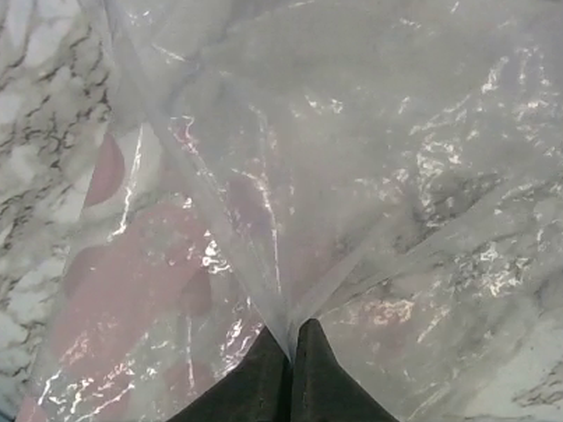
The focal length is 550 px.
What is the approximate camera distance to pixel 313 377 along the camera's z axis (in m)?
0.10

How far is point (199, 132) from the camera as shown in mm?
243

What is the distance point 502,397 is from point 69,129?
23.1cm

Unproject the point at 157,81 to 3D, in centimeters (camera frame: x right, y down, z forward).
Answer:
(-5.3, -5.5, 24.5)

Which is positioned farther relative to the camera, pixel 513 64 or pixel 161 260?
pixel 161 260

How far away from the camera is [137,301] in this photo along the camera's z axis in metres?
0.27

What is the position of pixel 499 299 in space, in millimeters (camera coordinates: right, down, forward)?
(91, 37, 222)

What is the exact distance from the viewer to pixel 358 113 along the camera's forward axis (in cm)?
22.2

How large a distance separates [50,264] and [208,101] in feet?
0.40

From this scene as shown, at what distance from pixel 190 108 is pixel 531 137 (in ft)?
0.46

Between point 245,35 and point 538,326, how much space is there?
171mm

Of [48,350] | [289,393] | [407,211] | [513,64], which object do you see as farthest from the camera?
[48,350]

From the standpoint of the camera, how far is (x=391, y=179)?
0.22m

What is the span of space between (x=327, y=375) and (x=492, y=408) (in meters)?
0.17

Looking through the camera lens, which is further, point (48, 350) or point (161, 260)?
point (48, 350)

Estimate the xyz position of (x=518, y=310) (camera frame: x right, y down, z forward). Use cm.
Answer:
(10.0, 4.2, 22.0)

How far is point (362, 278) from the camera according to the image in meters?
0.24

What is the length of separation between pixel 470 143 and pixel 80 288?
197mm

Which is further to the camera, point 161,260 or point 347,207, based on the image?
point 161,260

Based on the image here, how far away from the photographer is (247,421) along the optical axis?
3.09 inches

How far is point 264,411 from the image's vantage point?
0.272ft

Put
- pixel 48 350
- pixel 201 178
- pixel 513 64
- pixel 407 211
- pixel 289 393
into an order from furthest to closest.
1. pixel 48 350
2. pixel 201 178
3. pixel 407 211
4. pixel 513 64
5. pixel 289 393

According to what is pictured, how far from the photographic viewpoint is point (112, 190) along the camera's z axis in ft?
0.86
